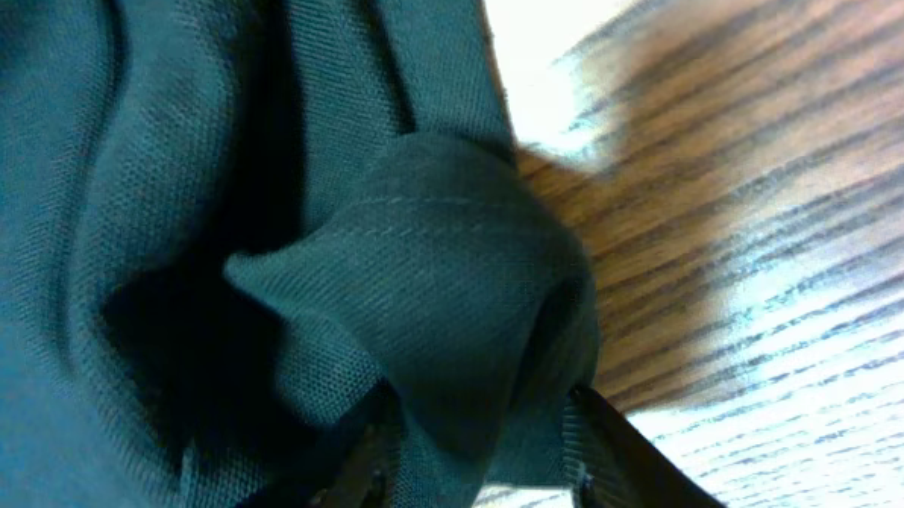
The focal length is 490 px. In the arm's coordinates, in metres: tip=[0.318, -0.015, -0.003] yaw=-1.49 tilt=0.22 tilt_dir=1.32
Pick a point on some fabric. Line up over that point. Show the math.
Fabric: at (311, 244)
Spot straight below the gripper: (479, 413)
Gap right in the picture ≈ -0.026 m
Gap up in the picture ≈ 0.036 m
Picture right, in the arm's axes = (cos(yaw), sin(yaw)) = (cos(-1.49), sin(-1.49)) = (0.081, -0.997)
Picture up, in the arm's axes = (-sin(yaw), cos(yaw)) = (0.997, 0.081)
Move = gap right · picture right + gap up · picture up = -0.026 · (0.081, -0.997) + 0.036 · (0.997, 0.081) = (0.034, 0.029) m
Goal = tip + move = (0.318, -0.015) + (0.034, 0.029) = (0.352, 0.014) m
Length of the move = √(0.034² + 0.029²) = 0.045 m
Lined up to begin with (within 0.02 m)? 0.045 ≥ 0.02, so no
